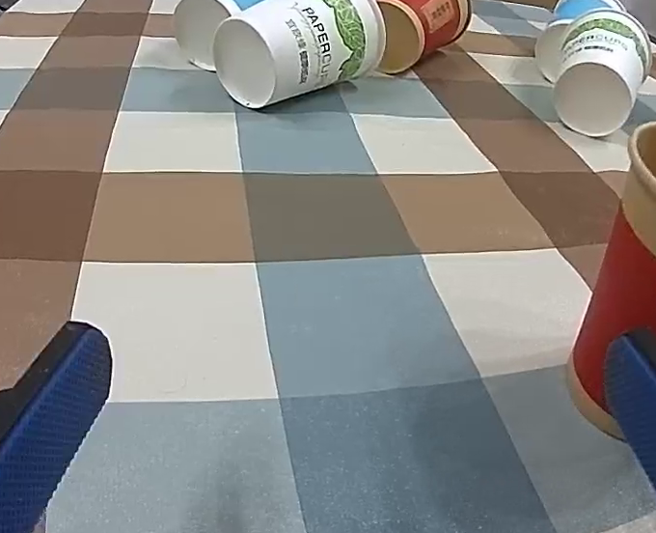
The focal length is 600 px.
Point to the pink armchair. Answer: pink armchair not found
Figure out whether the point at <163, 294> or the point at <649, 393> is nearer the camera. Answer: the point at <649, 393>
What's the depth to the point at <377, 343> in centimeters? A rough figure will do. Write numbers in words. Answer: twenty-one centimetres
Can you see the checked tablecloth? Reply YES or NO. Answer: YES
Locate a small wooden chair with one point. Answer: not in view
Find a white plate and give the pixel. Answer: no white plate in this image
